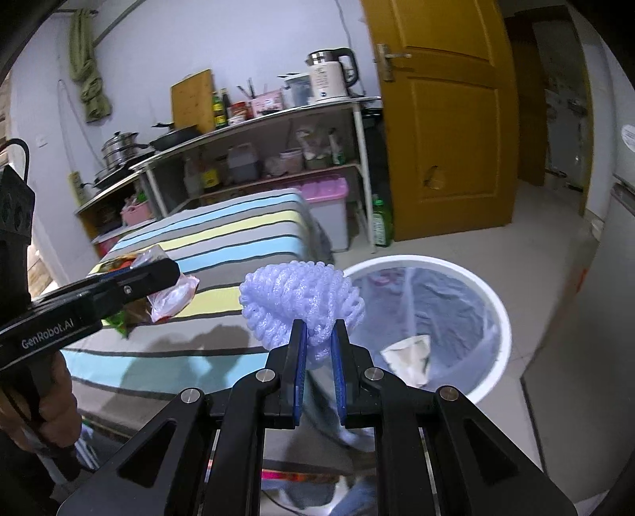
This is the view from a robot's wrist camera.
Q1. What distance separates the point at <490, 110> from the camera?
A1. 78.5 centimetres.

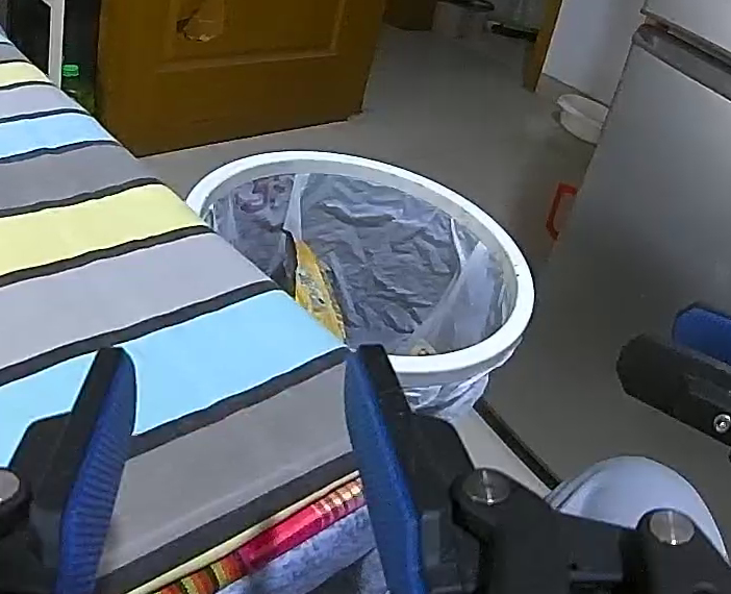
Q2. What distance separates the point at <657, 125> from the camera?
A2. 65.7 centimetres.

